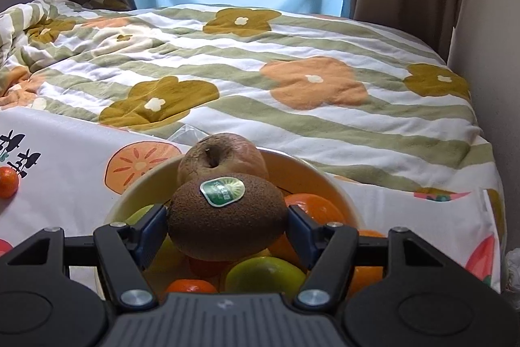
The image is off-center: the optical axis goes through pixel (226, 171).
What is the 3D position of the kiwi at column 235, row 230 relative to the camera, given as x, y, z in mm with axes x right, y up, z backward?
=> (5, -37, -120)
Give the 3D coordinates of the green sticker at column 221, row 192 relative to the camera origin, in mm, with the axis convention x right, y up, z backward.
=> (-1, -22, -127)
